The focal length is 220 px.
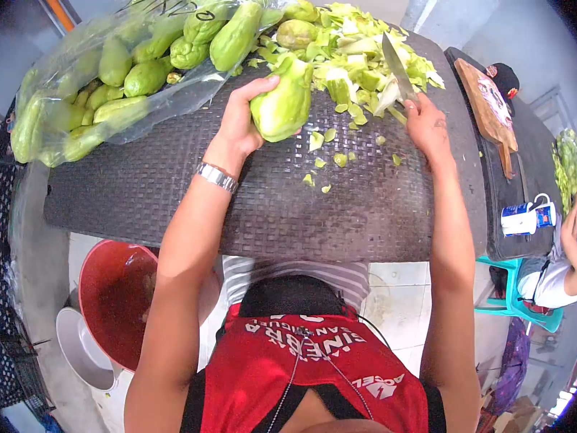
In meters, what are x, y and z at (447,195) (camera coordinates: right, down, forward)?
(0.247, -0.031, 0.281)

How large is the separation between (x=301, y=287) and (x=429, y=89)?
1.998 ft

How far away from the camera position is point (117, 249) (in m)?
0.478

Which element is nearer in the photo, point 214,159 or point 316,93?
point 214,159

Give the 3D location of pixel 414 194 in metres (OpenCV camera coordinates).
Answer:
(0.252, -0.044, 0.393)

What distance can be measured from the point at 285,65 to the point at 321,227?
273 mm

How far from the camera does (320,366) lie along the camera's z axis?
0.218 m

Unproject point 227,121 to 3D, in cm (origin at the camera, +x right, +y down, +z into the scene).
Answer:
(-8.4, -13.3, 28.2)

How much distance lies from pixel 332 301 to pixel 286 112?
1.347 ft

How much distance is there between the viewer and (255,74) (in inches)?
16.07

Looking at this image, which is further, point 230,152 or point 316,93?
point 316,93

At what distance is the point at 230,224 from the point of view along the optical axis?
0.364 m

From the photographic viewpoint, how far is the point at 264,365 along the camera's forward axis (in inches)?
8.02

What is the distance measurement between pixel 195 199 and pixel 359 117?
0.344 meters

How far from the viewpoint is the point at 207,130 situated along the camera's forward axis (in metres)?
0.388

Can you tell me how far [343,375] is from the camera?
0.194m

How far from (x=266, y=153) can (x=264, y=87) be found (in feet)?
0.443

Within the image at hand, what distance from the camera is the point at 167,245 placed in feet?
0.948

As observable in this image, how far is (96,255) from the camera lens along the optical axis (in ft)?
1.503

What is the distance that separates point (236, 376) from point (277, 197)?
0.279m

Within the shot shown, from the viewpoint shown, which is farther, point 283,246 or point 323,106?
point 323,106
